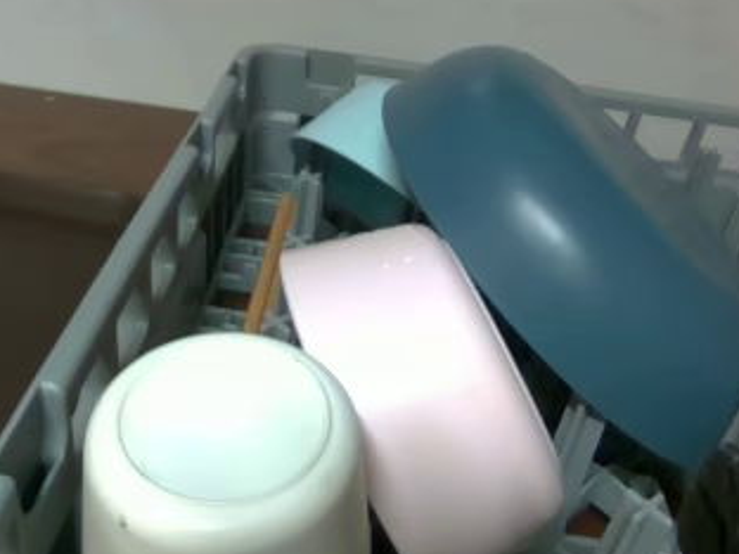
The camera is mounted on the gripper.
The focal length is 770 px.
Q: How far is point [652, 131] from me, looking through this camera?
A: It's roughly 49.7 cm from the lens.
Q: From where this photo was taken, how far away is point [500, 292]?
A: Looks like 24.6 cm.
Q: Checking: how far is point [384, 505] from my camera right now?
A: About 19.5 cm from the camera.
